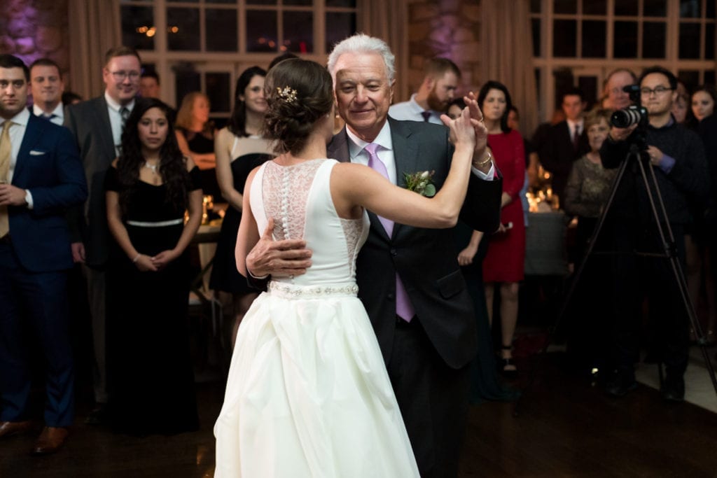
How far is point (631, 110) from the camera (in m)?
4.246
